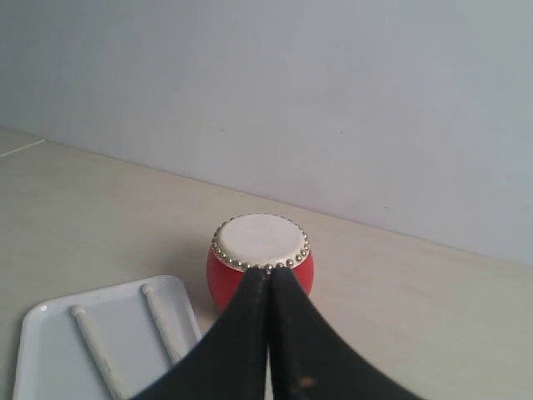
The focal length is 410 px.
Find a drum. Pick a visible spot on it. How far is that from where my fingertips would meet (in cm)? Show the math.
Where the fingertips would meet: pixel (270, 298), depth ~ 12.0 cm
Drum: pixel (269, 242), depth ~ 50.9 cm
Forward = object depth - fingertip depth = 50.9 - 12.0 = 38.9 cm
Right of the fingertips ~ 0.3 cm
Down from the fingertips ~ 3.9 cm
Total distance = sqrt(forward**2 + right**2 + down**2) = sqrt(38.9**2 + 0.3**2 + 3.9**2) = 39.1 cm
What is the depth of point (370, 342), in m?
0.500
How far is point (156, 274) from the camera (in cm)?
59.1
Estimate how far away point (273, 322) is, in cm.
9.6
